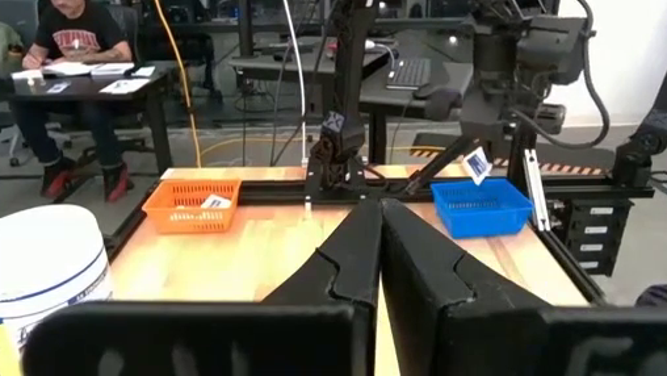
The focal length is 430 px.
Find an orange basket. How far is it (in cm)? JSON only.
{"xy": [172, 209], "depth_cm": 73.3}
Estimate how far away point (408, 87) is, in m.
1.34
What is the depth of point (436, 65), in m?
1.62
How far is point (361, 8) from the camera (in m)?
0.69
